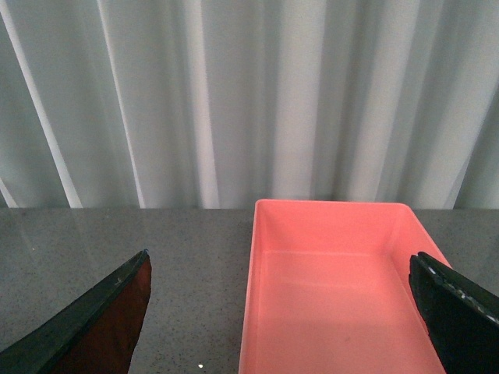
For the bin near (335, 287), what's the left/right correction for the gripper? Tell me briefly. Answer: Roughly 12.3 centimeters right for the bin near (335, 287).
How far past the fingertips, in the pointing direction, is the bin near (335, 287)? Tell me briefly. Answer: Estimated 26.2 centimeters.
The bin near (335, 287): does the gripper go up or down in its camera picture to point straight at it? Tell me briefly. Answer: Direction: down.
